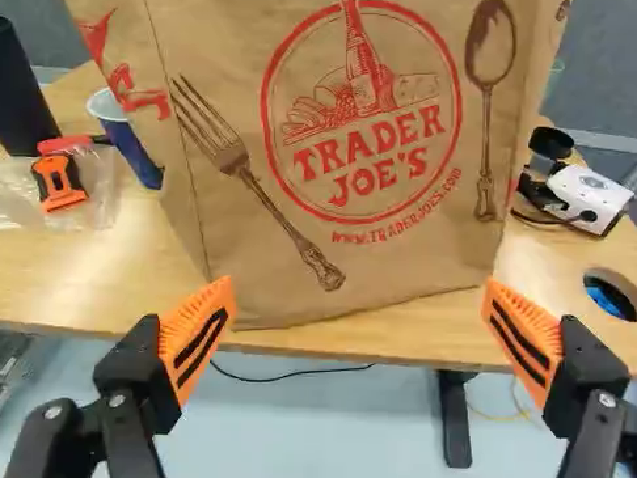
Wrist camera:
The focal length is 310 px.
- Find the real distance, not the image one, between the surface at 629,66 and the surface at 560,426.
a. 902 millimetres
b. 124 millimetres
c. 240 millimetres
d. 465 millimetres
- a
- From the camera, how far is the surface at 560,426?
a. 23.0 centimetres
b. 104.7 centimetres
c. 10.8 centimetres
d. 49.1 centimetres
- c
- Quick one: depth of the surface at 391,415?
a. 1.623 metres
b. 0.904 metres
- b
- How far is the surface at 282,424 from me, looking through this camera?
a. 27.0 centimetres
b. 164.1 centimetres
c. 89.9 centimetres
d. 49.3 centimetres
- c
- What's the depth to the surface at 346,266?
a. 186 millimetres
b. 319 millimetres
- b
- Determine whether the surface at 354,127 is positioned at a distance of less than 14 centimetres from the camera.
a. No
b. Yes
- a
